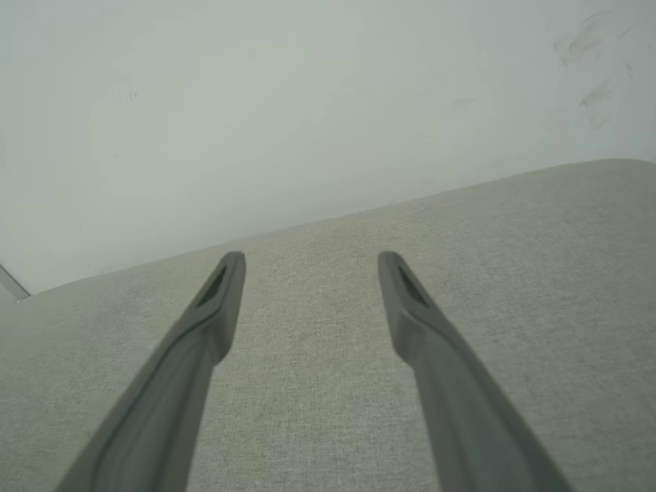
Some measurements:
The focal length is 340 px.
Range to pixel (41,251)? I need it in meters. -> approximately 0.796 meters
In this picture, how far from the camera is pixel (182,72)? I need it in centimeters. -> approximately 54.9 centimeters
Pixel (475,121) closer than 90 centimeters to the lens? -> yes
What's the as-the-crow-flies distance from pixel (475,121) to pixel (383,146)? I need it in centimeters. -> approximately 15.7 centimeters
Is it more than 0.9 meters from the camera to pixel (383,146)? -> no
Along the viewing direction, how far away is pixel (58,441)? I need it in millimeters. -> approximately 275 millimeters
